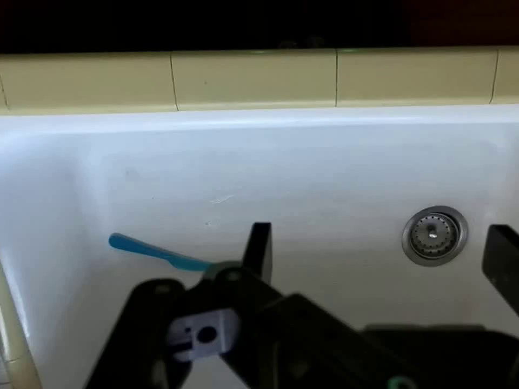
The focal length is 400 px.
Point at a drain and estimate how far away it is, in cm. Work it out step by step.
Location: (434, 235)
Edges: (402, 236), (466, 236)
Span in pixels = 466 - 402 = 64 px
Physical span: about 11.0 cm
Distance from the camera = focal length * physical span / span in pixels = 400 * 11.0 / 64 = 68.8 cm
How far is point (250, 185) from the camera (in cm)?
60.8
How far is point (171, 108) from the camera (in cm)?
38.0
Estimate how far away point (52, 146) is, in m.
0.510
